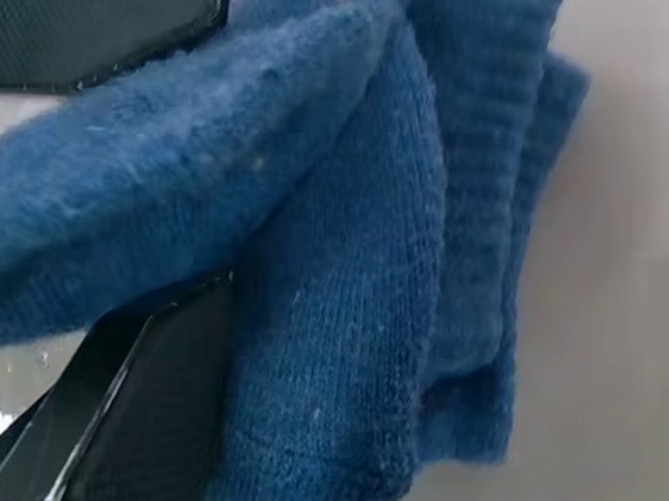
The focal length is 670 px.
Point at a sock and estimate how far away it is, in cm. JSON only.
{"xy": [327, 258], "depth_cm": 9.0}
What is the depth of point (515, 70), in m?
0.11
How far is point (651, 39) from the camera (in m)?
0.13
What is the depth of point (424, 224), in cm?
9.0
